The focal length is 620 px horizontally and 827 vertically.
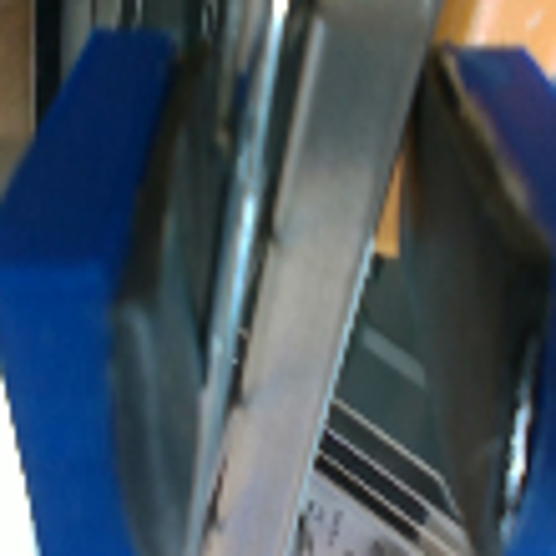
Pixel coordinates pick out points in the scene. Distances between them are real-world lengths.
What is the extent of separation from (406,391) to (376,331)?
0.029 meters

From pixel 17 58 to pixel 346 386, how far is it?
0.161m

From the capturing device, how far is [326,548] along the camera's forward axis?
0.882 ft

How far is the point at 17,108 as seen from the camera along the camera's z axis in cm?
23.1

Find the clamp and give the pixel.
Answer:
(341, 290)

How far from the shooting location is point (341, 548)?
0.266 metres

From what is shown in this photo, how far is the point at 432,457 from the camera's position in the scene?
255 millimetres

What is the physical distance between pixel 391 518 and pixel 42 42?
0.191m

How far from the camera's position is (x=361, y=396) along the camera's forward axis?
0.885 ft

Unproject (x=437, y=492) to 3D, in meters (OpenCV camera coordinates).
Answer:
(0.064, 0.065, 0.251)

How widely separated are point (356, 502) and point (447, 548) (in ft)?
0.125

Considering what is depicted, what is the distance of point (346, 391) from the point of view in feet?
0.889

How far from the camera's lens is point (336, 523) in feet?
0.870

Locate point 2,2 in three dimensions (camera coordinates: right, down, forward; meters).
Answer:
(-0.091, -0.068, 0.209)

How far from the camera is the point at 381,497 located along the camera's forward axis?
10.17 inches
